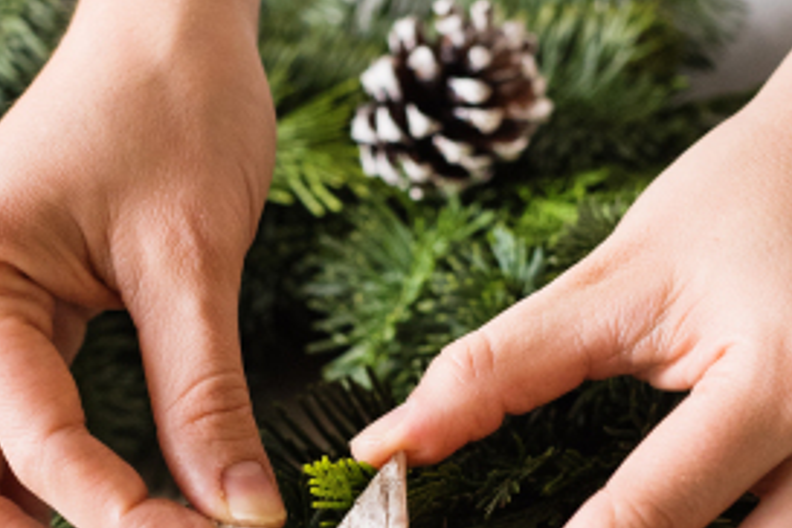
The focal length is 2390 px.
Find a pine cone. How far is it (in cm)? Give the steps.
Location: (451, 100)
Edges: (366, 172), (523, 27)
Span in the image = sqrt((523 - 366)^2 + (172 - 27)^2) = 214 px
Physical span ≈ 5.0 cm
Distance = focal length * physical span / span in the image = 2390 * 5.0 / 214 = 55.8 cm
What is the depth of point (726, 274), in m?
0.441
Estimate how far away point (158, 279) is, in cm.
47.5
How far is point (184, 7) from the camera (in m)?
0.499
